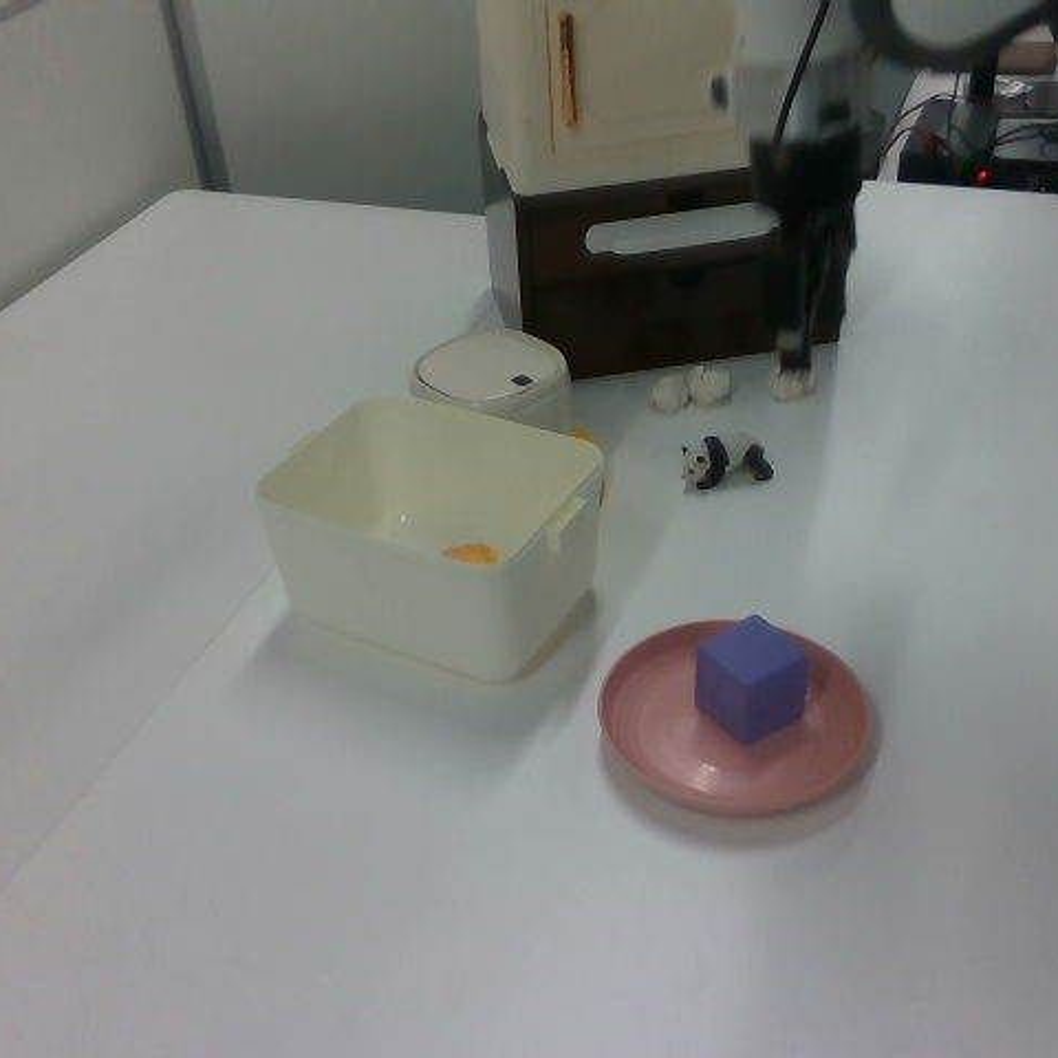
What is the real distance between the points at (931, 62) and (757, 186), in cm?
17.4
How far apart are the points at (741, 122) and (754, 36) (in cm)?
6.0
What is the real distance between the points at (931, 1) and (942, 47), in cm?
2.8
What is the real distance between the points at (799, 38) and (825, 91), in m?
0.037
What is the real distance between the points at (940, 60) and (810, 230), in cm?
17.2
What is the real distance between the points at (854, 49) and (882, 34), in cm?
9.4
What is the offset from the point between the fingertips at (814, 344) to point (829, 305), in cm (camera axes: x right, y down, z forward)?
1.7, -3.3, 2.4
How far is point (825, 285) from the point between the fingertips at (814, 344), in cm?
5.2
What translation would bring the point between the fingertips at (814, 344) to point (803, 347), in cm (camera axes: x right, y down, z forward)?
-1.9, 0.9, -5.2
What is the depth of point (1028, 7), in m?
0.728
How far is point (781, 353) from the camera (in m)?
0.944
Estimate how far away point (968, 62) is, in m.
0.757
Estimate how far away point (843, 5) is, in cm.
83.2
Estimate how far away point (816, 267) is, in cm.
92.4
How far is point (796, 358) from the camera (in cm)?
94.0
